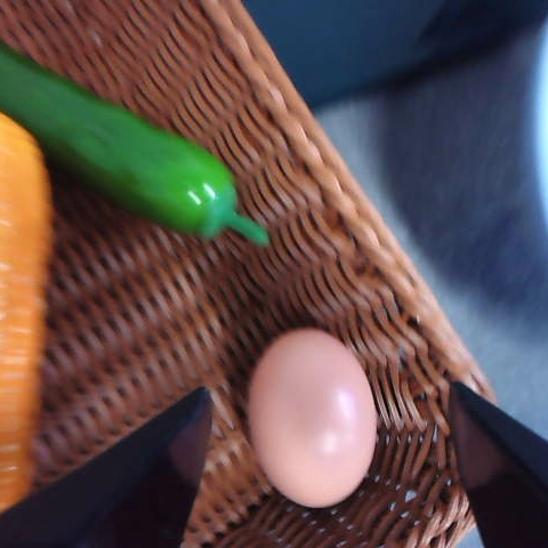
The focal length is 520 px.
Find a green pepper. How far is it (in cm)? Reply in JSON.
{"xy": [148, 170], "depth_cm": 17.3}
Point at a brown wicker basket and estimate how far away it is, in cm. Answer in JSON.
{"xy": [161, 313], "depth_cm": 19.7}
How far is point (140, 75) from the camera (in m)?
0.206
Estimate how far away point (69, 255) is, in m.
0.189
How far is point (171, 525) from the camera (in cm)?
10.0
